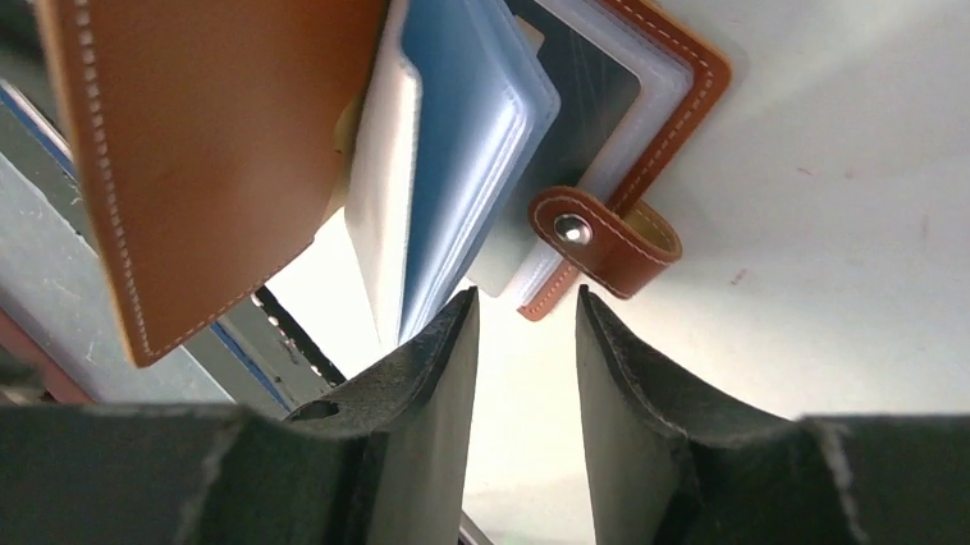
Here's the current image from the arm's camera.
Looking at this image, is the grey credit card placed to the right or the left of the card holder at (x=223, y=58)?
Right
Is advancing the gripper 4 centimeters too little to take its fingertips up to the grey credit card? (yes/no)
No
